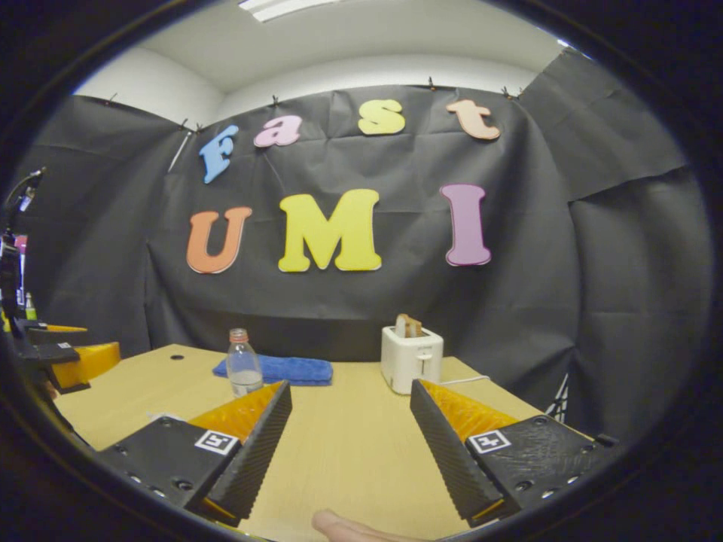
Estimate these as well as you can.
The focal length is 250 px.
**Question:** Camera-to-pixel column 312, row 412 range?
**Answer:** 433 mm, roughly.

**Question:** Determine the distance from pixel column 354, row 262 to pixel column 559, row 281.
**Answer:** That's roughly 711 mm.

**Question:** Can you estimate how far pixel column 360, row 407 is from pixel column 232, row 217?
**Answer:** About 943 mm, straight-line.

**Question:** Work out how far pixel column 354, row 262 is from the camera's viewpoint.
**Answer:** Depth: 795 mm.

